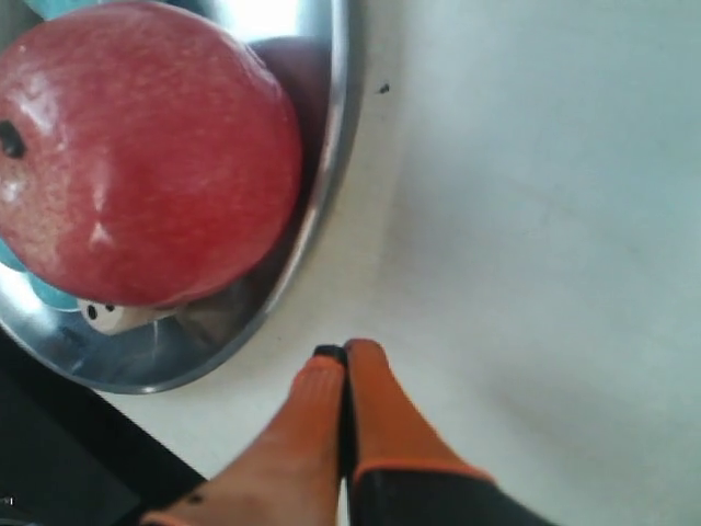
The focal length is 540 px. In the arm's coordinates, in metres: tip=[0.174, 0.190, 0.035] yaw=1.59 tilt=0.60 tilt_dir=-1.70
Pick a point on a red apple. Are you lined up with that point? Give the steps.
Red apple: at (151, 152)
Spot straight below the gripper: (425, 323)
Offset right in the picture ≈ -0.036 m
Offset up in the picture ≈ 0.049 m
Picture right, in the arm's axes = (cos(yaw), sin(yaw)) = (cos(1.59), sin(1.59)) = (-0.019, 1.000)
Picture up, in the arm's axes = (-sin(yaw), cos(yaw)) = (-1.000, -0.019)
Move = offset right × picture right + offset up × picture up = -0.036 × (-0.019, 1.000) + 0.049 × (-1.000, -0.019) = (-0.048, -0.037) m
Goal = tip + move = (0.174, 0.190) + (-0.048, -0.037) = (0.126, 0.153) m
Distance to move = √((-0.048)² + (-0.037)²) = 0.061 m
Lined up (within 0.02 m)? 0.061 ≥ 0.02, so no
